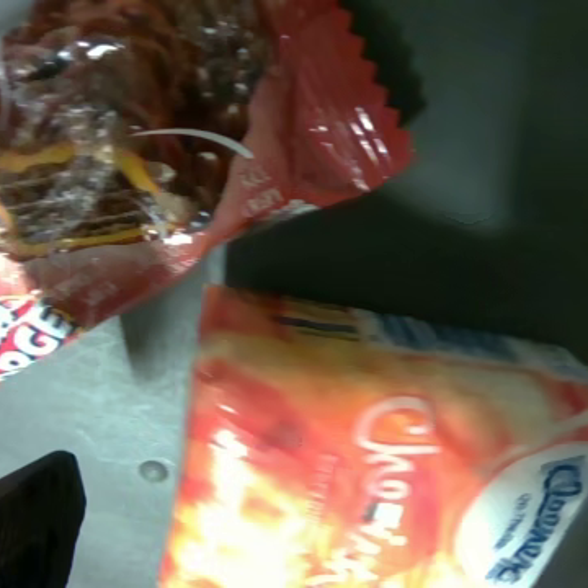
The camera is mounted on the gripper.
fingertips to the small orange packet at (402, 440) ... 0.02 metres
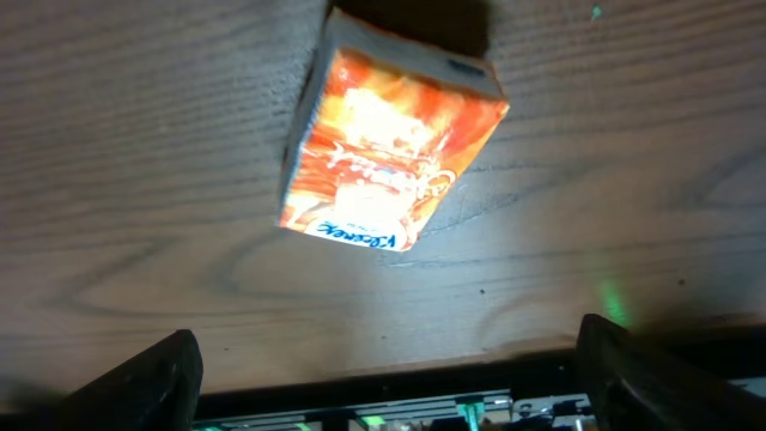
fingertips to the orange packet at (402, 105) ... 0.06 metres
